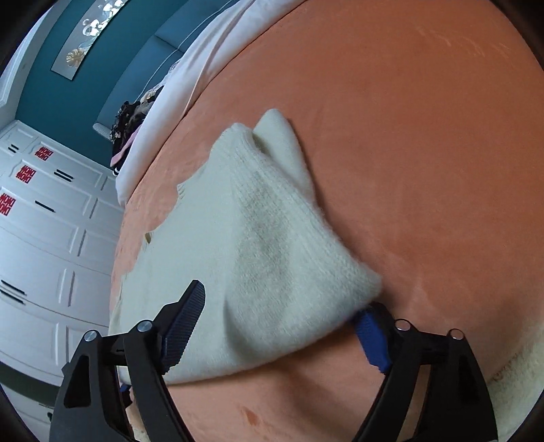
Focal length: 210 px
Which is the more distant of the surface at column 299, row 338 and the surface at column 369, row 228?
I'd go with the surface at column 369, row 228.

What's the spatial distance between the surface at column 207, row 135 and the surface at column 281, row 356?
About 17.1 inches apart.

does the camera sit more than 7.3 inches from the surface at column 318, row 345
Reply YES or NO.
NO.

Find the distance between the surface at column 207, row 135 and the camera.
16.1 inches.

